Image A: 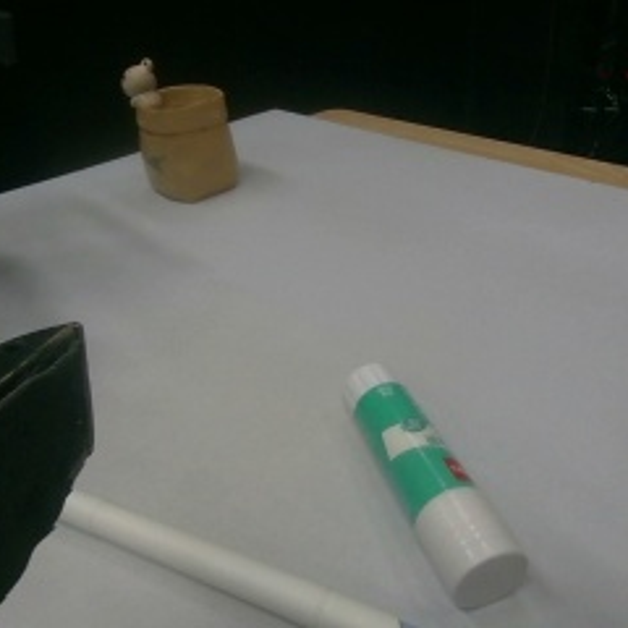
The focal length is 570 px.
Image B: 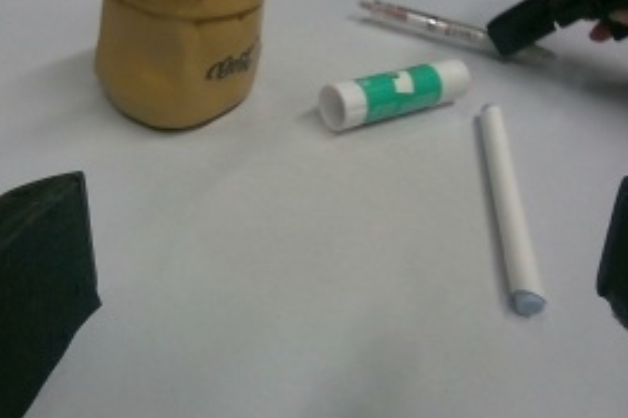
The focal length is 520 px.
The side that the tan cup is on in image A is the left.
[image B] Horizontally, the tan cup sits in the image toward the left.
